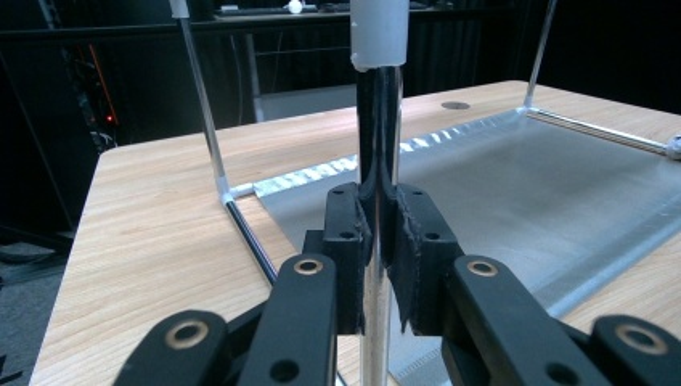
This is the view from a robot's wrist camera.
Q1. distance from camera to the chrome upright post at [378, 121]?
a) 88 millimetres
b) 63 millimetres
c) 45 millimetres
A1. a

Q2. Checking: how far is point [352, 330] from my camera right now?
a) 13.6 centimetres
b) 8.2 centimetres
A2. b

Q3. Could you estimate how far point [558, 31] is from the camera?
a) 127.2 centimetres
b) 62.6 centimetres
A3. a

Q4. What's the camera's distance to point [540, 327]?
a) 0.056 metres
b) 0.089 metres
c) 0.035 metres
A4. a

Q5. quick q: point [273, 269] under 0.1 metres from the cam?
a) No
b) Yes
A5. a

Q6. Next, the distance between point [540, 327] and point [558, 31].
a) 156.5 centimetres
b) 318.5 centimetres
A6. a

